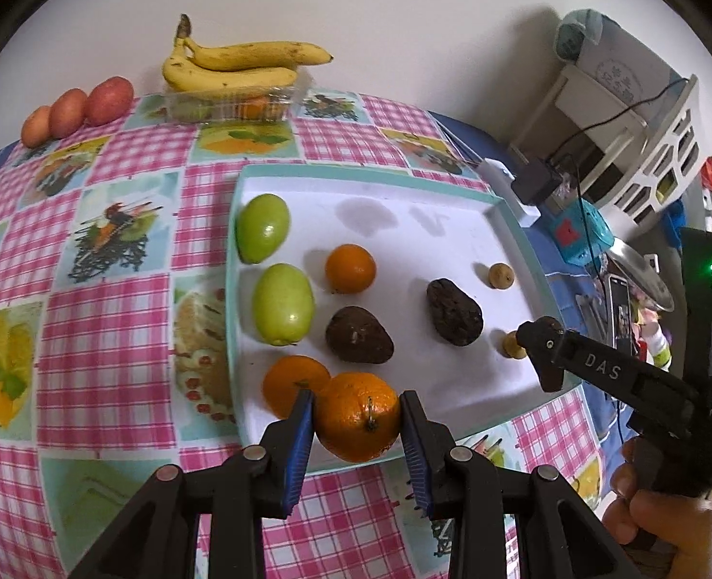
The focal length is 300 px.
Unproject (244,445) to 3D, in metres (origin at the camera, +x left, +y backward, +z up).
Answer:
(0.057, -0.127, -0.077)

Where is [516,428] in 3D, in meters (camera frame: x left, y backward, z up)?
(-0.135, -0.200, -0.113)

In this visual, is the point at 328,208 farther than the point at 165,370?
Yes

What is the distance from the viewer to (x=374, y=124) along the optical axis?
39.1cm

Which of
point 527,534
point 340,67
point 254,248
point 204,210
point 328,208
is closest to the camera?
point 527,534

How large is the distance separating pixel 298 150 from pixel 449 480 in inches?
12.34

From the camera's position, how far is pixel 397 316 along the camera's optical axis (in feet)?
0.716

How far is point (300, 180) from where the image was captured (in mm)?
249

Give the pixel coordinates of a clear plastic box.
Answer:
(233,106)

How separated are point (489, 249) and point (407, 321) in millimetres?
151

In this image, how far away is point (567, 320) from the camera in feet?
0.960

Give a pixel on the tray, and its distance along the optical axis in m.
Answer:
[518,231], 0.298 m

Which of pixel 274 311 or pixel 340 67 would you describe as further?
pixel 340 67

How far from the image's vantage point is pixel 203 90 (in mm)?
237

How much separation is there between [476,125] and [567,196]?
0.832 ft

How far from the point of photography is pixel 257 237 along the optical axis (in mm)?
187

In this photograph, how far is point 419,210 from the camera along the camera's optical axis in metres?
0.293

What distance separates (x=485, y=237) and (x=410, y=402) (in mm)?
262

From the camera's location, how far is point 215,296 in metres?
0.189
